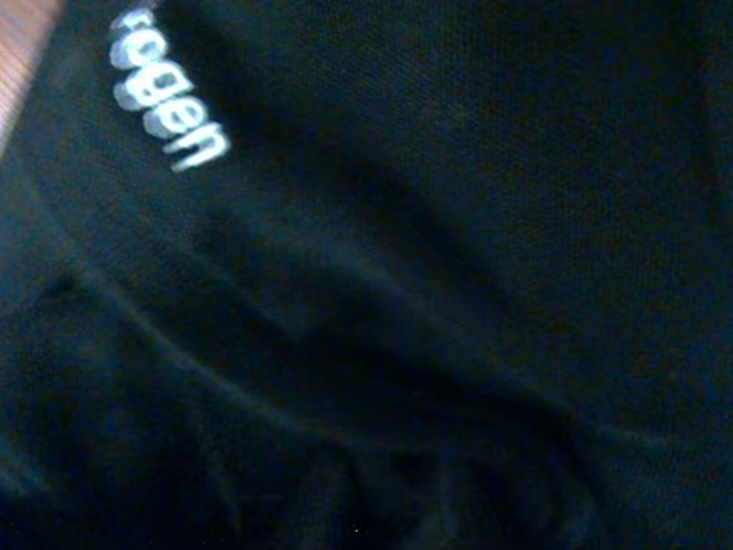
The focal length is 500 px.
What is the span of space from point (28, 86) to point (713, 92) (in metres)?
0.174

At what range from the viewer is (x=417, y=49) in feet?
0.299

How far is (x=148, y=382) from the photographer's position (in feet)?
0.381

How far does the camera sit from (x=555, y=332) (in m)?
0.097

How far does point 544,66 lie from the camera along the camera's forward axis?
0.090 m

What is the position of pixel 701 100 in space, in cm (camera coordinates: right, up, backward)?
(6.6, 3.5, -9.4)

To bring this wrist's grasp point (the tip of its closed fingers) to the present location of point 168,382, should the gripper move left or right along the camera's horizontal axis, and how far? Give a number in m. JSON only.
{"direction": "left", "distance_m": 0.049}

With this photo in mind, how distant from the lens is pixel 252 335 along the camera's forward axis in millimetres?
104

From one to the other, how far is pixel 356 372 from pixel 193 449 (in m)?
0.045

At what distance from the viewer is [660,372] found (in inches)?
3.83

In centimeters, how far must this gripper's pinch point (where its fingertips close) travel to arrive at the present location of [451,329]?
2.7

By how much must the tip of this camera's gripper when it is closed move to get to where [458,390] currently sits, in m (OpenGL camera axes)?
(0.016, 0.011, -0.007)

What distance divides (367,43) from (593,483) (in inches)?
3.90

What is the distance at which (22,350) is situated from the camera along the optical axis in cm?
11.4

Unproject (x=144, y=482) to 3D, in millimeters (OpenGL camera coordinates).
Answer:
(-51, -48, -115)

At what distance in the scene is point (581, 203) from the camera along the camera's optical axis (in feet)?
0.307

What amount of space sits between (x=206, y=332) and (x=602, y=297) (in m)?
0.080

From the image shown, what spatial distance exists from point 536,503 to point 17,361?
117 millimetres

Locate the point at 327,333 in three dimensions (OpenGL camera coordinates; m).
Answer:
(-0.008, -0.012, -0.103)

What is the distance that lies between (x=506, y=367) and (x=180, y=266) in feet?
0.222

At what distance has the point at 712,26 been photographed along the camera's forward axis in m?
0.093

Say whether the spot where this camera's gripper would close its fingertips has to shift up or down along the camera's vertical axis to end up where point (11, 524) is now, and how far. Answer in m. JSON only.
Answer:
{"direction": "down", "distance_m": 0.022}
